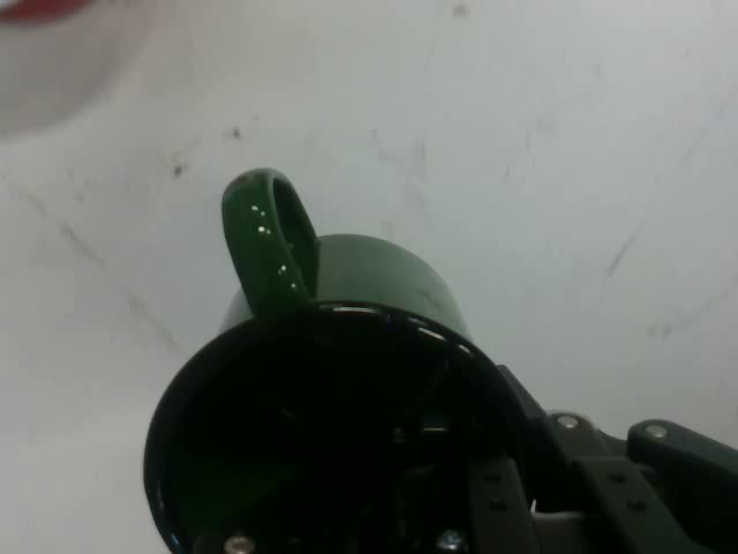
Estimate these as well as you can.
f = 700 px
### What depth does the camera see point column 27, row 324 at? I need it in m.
Around 0.36 meters.

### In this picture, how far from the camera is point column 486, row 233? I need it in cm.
The depth is 32 centimeters.

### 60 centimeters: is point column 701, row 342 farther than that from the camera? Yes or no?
No.

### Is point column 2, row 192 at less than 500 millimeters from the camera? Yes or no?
Yes.

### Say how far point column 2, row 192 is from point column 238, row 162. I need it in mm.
Looks like 131 millimeters.

